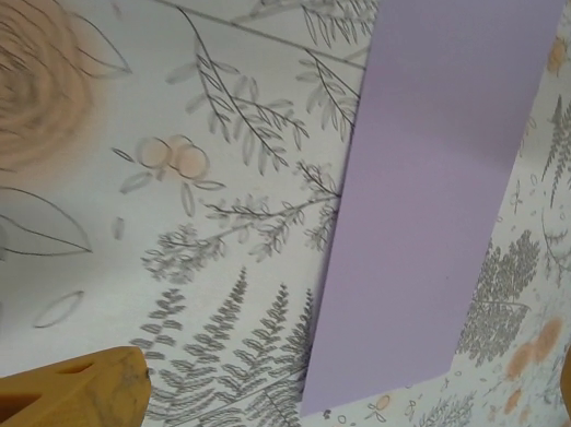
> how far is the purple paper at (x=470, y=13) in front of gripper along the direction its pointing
The purple paper at (x=470, y=13): 0.123 metres.
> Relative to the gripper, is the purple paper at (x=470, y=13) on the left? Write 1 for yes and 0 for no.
0
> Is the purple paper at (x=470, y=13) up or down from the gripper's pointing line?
You'd move up.
